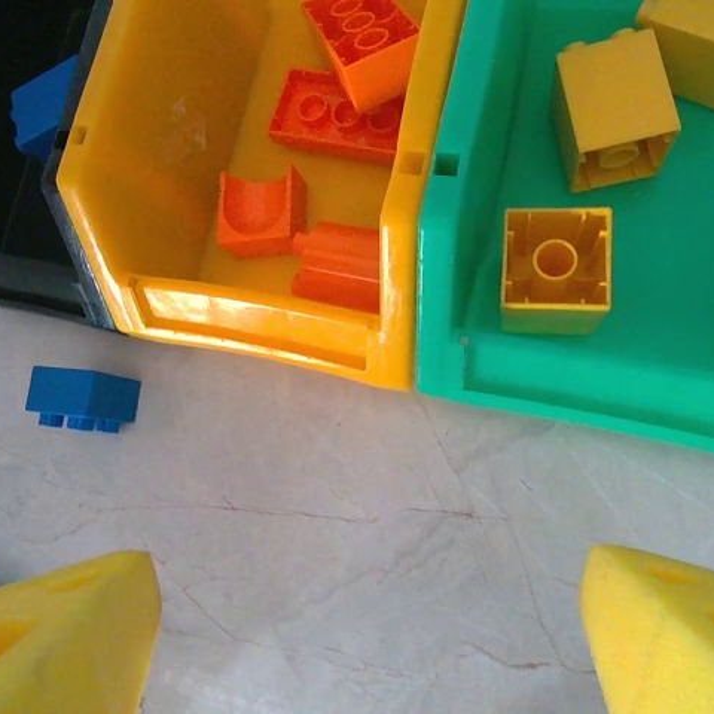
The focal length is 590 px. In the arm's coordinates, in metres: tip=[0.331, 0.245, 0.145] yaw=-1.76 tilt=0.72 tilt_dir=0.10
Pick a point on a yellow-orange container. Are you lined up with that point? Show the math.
Yellow-orange container: pixel (262, 335)
Spot straight below the gripper: (453, 530)
Offset right in the image ≈ -0.059 m
Offset up in the image ≈ 0.069 m
Image right, in the arm's axes = (cos(yaw), sin(yaw)) = (cos(-1.76), sin(-1.76)) = (-0.188, -0.982)
Image up, in the arm's axes = (-sin(yaw), cos(yaw)) = (0.982, -0.188)
Move = offset right * image right + offset up * image up = -0.059 * (-0.188, -0.982) + 0.069 * (0.982, -0.188) = (0.079, 0.045) m
Target = tip + move = (0.331, 0.245) + (0.079, 0.045) = (0.410, 0.290) m
Length of the move = sqrt(0.079^2 + 0.045^2) = 0.091 m
Lined up (within 0.02 m)? 0.091 >= 0.02, so no
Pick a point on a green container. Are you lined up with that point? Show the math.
Green container: pixel (603, 402)
Spot straight below the gripper: (453, 530)
Offset right in the image ≈ 0.051 m
Offset up in the image ≈ 0.039 m
Image right, in the arm's axes = (cos(yaw), sin(yaw)) = (cos(-1.76), sin(-1.76)) = (-0.188, -0.982)
Image up, in the arm's axes = (-sin(yaw), cos(yaw)) = (0.982, -0.188)
Move = offset right * image right + offset up * image up = 0.051 * (-0.188, -0.982) + 0.039 * (0.982, -0.188) = (0.029, -0.057) m
Target = tip + move = (0.331, 0.245) + (0.029, -0.057) = (0.360, 0.188) m
Length of the move = sqrt(0.029^2 + (-0.057)^2) = 0.064 m
Lined up (within 0.02 m)? 0.064 >= 0.02, so no
